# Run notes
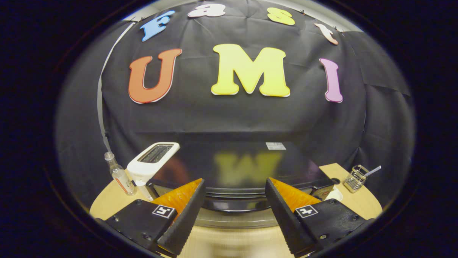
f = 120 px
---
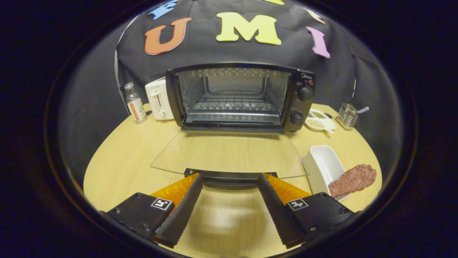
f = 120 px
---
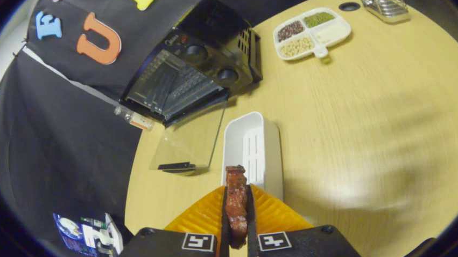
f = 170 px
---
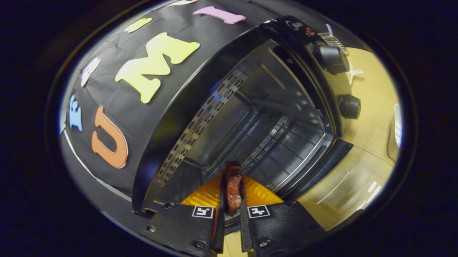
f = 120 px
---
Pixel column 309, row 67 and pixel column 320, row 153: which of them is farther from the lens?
pixel column 320, row 153
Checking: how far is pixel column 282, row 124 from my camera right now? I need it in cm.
around 19.5 centimeters
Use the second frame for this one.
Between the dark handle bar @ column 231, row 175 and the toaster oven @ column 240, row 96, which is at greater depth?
the toaster oven
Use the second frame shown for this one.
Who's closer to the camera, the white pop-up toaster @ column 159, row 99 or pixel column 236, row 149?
pixel column 236, row 149
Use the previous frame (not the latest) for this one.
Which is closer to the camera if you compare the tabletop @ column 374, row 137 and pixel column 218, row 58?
the tabletop @ column 374, row 137
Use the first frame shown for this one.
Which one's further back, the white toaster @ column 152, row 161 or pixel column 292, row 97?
pixel column 292, row 97
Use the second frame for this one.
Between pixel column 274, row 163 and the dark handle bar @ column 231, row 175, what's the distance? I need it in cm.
around 11.4 centimeters
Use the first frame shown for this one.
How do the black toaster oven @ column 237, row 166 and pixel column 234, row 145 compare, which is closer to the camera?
the black toaster oven @ column 237, row 166
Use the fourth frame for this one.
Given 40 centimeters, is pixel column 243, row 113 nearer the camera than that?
yes
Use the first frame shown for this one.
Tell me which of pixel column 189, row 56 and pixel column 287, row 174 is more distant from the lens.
pixel column 189, row 56
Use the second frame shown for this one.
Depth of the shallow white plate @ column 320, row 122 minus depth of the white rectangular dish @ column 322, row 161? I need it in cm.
around 14.1 centimeters
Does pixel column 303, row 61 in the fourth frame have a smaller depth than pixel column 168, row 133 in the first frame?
yes
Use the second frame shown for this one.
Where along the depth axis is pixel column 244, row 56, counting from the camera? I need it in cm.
around 46.9 centimeters
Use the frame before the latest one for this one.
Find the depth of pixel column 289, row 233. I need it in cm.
around 6.5 centimeters
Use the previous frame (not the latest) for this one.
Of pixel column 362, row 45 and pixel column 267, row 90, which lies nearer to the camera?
pixel column 362, row 45
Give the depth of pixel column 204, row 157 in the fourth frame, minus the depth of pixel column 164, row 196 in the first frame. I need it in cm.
22.1 centimeters
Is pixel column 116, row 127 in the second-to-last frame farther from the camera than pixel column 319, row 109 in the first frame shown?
yes
